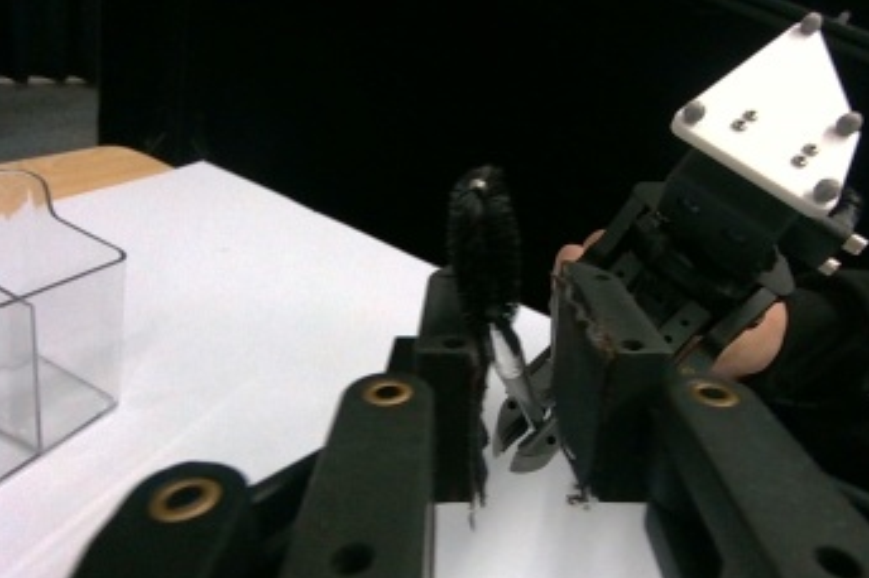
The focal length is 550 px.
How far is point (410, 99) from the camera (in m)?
1.027
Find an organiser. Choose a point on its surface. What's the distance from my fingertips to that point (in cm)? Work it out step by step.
Where the fingertips would meet: pixel (514, 327), depth ~ 11.4 cm
Organiser: pixel (26, 273), depth ~ 24.0 cm
Ahead = object depth - fingertip depth = 24.0 - 11.4 = 12.6 cm
Right of the fingertips ~ -20.4 cm
Down from the fingertips ~ -1.5 cm
Straight-line distance = sqrt(ahead**2 + right**2 + down**2) = sqrt(12.6**2 + (-20.4)**2 + (-1.5)**2) = 24.0 cm
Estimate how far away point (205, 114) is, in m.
1.310
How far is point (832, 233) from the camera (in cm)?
18.8
